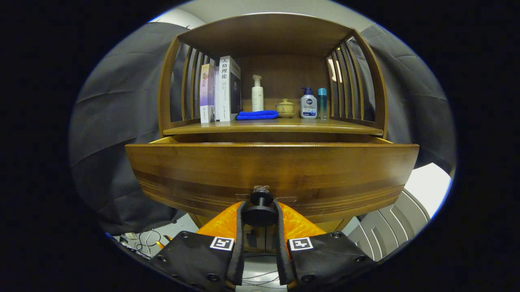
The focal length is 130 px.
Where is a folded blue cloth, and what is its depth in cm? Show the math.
Location: (257, 115)
Edge pixels: (236, 116), (278, 114)
Apparent size = sqrt((278 - 236)^2 + (116 - 114)^2) = 42 px
Real size: about 13.5 cm
Distance from the camera = focal length * real size / apparent size = 130 * 13.5 / 42 = 41.8 cm
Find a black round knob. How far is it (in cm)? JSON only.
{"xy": [260, 211], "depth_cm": 11.6}
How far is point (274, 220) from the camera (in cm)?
11.3
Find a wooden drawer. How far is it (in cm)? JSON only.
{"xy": [272, 170], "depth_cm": 15.4}
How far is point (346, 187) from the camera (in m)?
0.157
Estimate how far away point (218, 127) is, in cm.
25.4
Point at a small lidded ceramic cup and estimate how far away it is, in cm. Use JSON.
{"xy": [285, 108], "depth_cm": 45.5}
